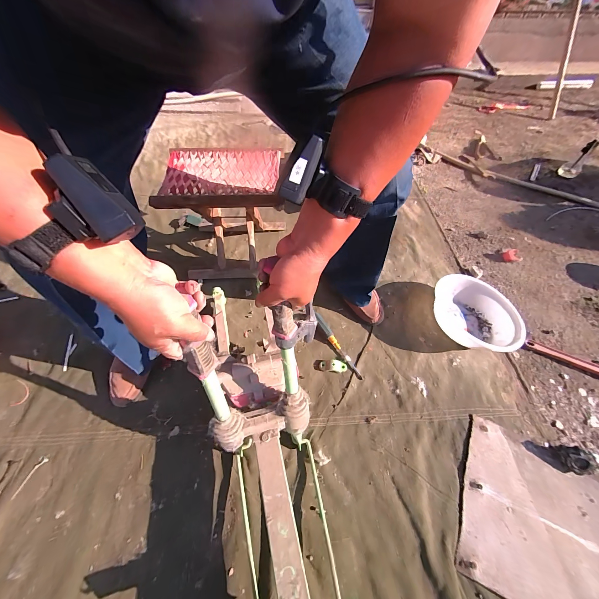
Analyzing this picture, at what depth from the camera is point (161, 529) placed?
50.0cm

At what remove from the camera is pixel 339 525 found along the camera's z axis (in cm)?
50.8

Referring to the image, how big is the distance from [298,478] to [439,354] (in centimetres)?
49.0

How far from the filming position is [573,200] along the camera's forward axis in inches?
49.15

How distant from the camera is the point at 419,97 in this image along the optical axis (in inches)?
9.28

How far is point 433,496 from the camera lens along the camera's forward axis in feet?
1.751

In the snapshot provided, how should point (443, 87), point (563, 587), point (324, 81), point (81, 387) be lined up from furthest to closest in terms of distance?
point (81, 387)
point (563, 587)
point (324, 81)
point (443, 87)

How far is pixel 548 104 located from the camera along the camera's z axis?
1.905 meters

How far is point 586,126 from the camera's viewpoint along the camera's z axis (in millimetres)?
1761

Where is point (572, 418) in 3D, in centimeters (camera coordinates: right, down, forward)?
(66.9, 29.3, 63.8)

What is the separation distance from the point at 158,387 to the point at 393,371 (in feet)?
2.001

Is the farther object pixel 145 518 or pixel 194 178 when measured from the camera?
pixel 194 178

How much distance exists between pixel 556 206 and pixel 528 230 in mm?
326

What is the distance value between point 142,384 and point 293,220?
782 millimetres

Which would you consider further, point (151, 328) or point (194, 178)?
point (194, 178)

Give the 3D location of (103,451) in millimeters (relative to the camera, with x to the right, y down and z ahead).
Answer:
(-440, 341, 582)

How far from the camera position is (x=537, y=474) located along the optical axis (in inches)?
21.80

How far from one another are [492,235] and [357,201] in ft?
3.649

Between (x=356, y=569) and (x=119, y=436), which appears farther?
(x=119, y=436)

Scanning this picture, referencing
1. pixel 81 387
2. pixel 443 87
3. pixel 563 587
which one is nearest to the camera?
pixel 443 87

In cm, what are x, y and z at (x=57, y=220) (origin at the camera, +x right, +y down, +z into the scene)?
(-19.2, -6.3, 20.6)

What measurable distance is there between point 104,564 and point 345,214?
73.4cm

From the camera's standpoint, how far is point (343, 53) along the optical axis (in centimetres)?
34.9
